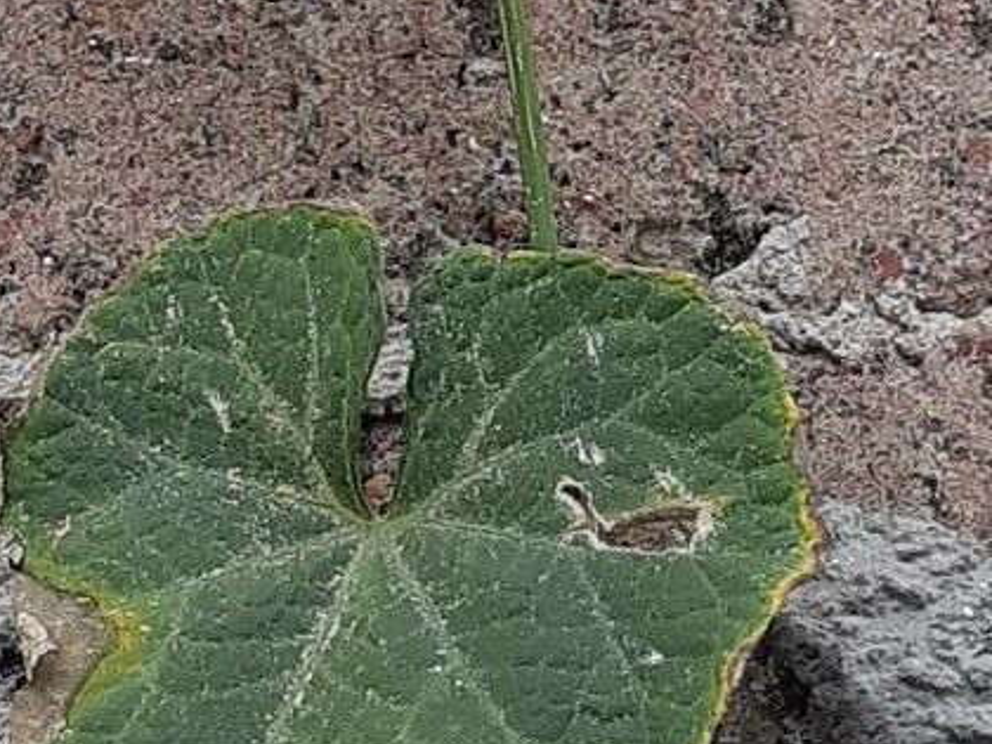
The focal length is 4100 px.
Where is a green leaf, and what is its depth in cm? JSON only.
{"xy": [416, 605], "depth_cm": 57.0}
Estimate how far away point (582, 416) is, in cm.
57.7
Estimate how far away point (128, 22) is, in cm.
66.6
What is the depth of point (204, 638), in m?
0.571
